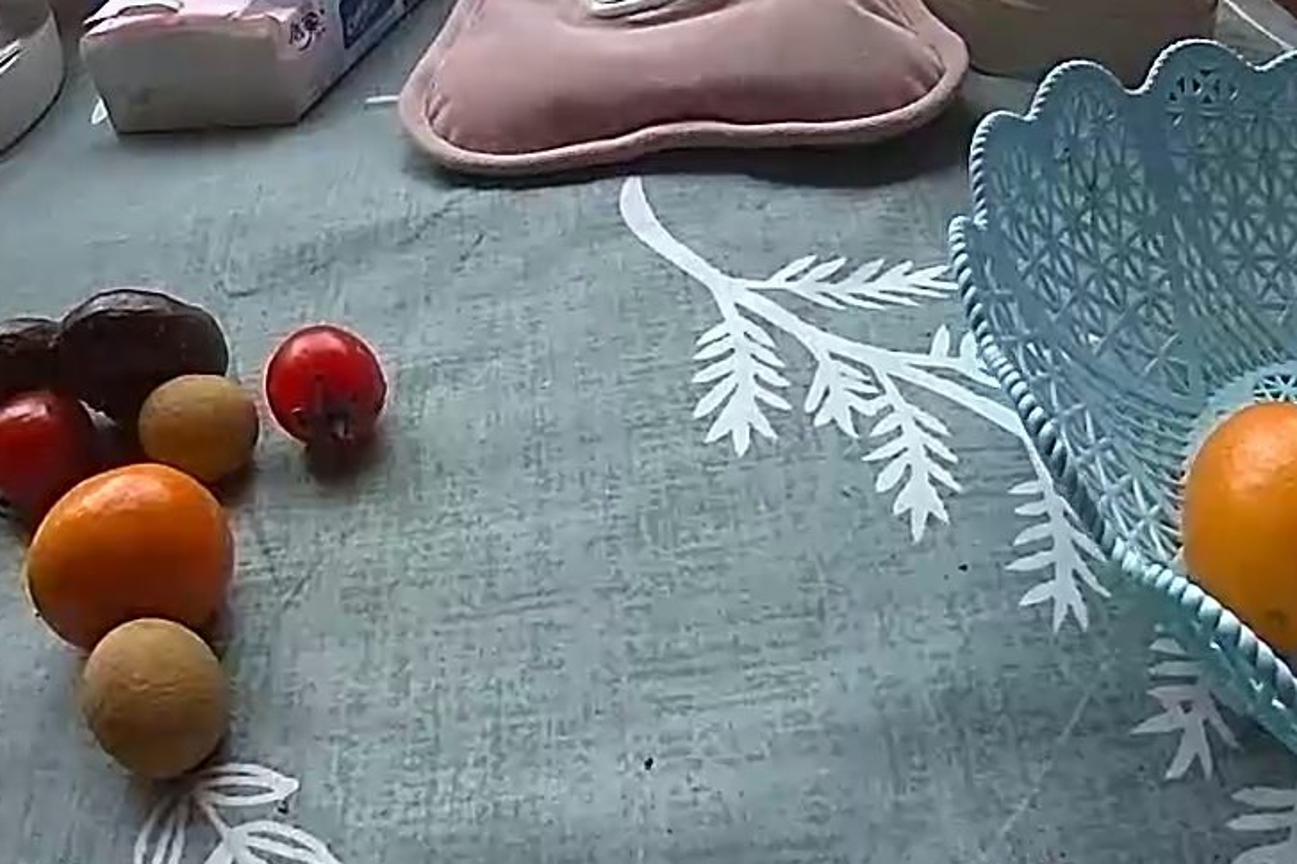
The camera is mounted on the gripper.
For the log: distance between the yellow-green fruit near (x=154, y=686) and the smooth orange near (x=134, y=541) in centimetres?
Approx. 2.9 cm.
Estimate the yellow-green fruit near (x=154, y=686)'s real width, not how big it looks in the image. (in centimetres)
Approx. 2.8 cm.
